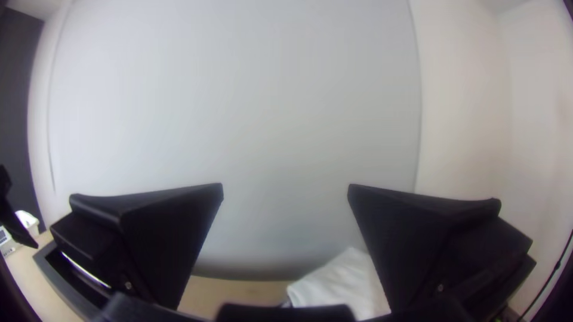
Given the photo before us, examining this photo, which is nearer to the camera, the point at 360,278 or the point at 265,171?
the point at 360,278

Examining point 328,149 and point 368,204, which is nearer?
point 368,204

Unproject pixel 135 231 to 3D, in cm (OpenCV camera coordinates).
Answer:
(-4.2, 2.7, 4.1)

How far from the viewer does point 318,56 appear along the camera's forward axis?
1.888ft

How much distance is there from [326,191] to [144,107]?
63.6cm

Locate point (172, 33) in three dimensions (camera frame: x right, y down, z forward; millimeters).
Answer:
(-368, -330, 521)

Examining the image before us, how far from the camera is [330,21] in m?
0.570

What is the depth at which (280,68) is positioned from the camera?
0.564 m

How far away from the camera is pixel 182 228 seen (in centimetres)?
6.3

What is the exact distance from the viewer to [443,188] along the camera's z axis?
0.623 m

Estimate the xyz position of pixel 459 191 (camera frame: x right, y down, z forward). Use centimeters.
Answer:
(67.0, 21.3, 56.7)

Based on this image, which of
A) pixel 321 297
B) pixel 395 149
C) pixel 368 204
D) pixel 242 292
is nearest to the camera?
pixel 368 204

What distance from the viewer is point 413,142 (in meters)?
0.646

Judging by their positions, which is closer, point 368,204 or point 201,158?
point 368,204

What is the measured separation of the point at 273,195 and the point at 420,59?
722 millimetres

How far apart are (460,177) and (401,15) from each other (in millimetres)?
663

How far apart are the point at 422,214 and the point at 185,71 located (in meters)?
0.632

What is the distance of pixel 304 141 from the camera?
1.933 feet

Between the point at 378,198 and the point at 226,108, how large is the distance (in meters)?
0.532

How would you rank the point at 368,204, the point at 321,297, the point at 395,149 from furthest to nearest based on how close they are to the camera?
1. the point at 395,149
2. the point at 321,297
3. the point at 368,204

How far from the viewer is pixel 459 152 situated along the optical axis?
570 mm

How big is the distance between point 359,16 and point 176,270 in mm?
752

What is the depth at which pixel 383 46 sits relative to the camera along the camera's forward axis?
600 mm
